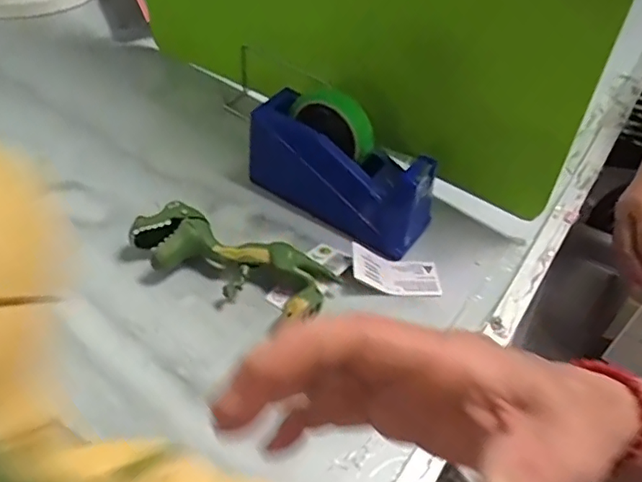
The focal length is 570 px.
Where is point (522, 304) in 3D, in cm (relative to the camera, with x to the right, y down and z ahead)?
(20.4, 6.5, 58.1)

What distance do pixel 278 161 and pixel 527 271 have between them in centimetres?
30.3

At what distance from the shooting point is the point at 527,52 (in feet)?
1.41

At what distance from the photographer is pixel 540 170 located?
572 millimetres

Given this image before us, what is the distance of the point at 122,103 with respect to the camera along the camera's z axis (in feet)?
2.56

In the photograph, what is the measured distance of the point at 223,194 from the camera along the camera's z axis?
0.66 metres

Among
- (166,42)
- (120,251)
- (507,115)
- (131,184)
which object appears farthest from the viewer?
(166,42)

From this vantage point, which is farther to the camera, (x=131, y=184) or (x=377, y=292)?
(x=131, y=184)

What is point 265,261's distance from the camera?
1.794 ft

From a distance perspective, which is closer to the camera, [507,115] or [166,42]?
[507,115]

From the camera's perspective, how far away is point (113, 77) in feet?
2.71

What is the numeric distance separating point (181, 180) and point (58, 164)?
0.14m

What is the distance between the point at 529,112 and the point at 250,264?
0.950 feet

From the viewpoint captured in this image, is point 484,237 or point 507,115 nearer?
point 507,115

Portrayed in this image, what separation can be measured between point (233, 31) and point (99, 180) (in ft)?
0.95

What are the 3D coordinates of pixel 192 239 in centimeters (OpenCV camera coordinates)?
(-12.2, -0.2, 54.4)

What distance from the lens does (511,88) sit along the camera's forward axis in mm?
492

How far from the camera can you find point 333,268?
569 millimetres

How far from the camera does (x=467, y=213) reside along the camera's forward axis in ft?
2.24

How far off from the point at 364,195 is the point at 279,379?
1.410 feet

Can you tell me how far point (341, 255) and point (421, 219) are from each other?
0.296ft

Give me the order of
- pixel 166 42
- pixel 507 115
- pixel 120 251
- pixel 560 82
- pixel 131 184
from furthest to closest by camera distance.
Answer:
pixel 166 42 → pixel 131 184 → pixel 120 251 → pixel 507 115 → pixel 560 82

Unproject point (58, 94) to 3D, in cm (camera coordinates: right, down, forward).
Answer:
(-35.8, -20.0, 78.2)
